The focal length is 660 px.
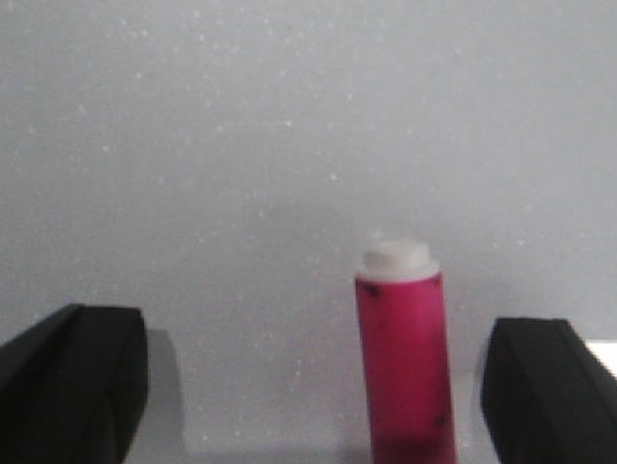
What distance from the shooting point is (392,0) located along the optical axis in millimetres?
126

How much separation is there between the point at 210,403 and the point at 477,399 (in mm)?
53

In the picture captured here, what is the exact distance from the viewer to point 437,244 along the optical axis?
13.0 cm

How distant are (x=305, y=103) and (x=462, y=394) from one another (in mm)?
66

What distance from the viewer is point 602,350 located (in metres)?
0.13

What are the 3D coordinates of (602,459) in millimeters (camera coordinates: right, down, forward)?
(34, 27, 78)

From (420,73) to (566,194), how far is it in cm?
3.7

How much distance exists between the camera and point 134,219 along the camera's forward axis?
0.429 feet

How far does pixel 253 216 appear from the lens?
0.13 m

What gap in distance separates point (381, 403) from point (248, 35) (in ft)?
0.24

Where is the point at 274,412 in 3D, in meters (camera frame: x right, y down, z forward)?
(-0.007, 0.036, 0.134)

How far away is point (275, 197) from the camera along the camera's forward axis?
13.0cm

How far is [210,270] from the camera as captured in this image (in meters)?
0.13

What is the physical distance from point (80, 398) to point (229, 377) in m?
0.05

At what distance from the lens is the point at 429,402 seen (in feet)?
0.38

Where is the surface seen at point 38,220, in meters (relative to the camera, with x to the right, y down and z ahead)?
(-0.053, -0.002, 0.131)

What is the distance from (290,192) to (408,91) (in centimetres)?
3.0

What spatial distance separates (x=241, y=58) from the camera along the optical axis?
127 mm
